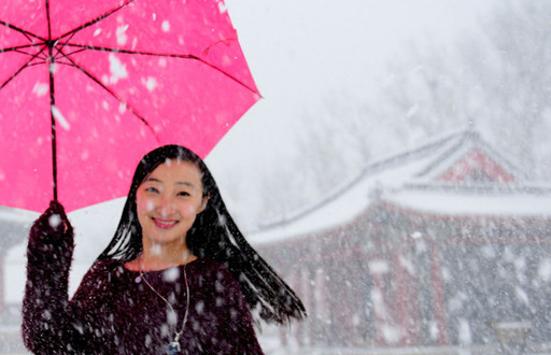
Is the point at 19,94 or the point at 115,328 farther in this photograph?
the point at 19,94

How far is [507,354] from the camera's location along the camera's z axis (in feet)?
42.7

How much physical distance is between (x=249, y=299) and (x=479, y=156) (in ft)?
53.9

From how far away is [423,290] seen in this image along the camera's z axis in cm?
1420

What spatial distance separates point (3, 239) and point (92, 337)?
19823mm

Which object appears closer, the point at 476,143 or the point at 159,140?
the point at 159,140

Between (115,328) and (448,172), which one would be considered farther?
(448,172)

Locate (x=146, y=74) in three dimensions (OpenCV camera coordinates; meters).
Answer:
(-0.37, -0.29, 1.77)

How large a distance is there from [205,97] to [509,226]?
13733 millimetres

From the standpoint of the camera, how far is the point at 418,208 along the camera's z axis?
13372 millimetres

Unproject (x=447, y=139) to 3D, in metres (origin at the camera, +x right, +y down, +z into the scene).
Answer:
(4.64, -1.01, 17.69)

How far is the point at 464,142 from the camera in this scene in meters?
17.0

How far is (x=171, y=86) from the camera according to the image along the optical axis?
1.81 meters

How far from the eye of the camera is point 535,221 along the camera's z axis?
570 inches

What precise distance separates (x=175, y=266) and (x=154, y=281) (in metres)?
0.07

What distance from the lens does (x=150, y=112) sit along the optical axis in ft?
5.86

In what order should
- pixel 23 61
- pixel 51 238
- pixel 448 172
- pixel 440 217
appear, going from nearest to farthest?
pixel 51 238 → pixel 23 61 → pixel 440 217 → pixel 448 172

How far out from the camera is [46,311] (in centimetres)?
124

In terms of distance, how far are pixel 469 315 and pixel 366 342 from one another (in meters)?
2.36

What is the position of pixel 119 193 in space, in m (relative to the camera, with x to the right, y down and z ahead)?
(-0.45, 0.04, 1.76)

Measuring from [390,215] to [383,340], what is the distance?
9.45 feet

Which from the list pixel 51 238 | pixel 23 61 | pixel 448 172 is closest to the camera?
pixel 51 238

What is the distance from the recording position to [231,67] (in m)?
1.86
